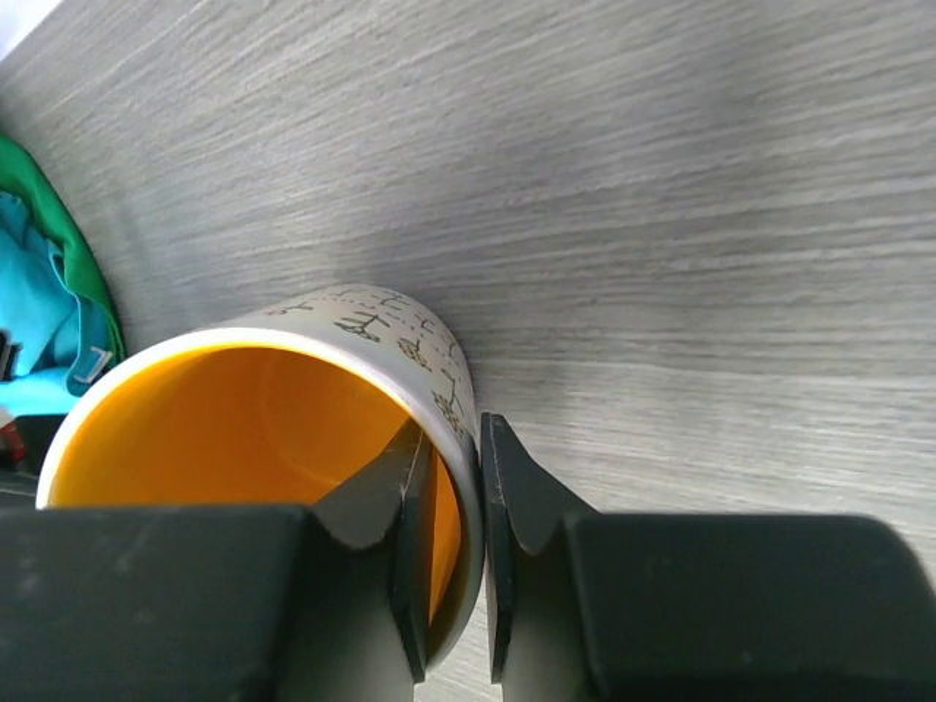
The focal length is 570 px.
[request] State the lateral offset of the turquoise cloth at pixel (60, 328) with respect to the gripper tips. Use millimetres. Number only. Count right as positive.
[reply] -290
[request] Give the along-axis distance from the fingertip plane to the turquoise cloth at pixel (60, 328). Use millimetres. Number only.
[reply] 188
